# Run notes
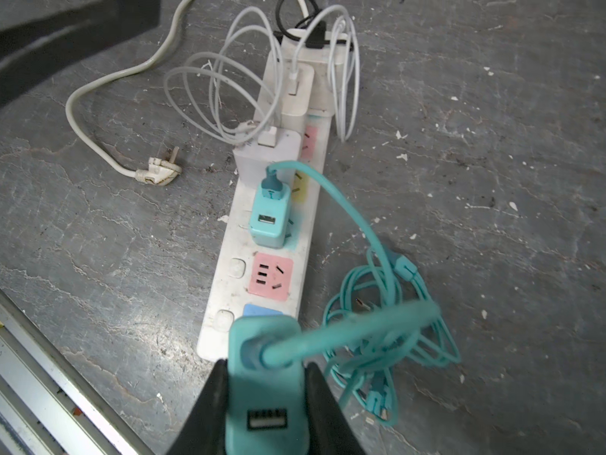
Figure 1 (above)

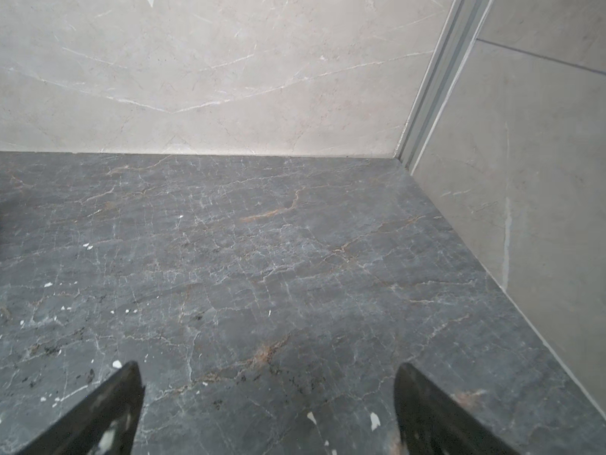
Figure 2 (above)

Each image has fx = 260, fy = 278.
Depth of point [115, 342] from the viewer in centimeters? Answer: 20.3 centimeters
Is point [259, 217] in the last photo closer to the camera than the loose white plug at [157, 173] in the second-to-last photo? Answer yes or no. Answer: no
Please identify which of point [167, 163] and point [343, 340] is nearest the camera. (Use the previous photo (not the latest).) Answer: point [343, 340]
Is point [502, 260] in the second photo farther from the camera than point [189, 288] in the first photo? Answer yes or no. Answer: yes
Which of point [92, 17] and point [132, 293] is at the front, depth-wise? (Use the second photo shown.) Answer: point [132, 293]
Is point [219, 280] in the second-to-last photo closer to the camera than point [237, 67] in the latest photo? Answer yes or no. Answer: yes
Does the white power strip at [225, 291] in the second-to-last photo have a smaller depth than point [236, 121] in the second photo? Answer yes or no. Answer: yes
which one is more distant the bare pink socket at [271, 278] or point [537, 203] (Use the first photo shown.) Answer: point [537, 203]
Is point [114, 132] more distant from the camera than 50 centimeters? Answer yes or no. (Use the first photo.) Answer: no
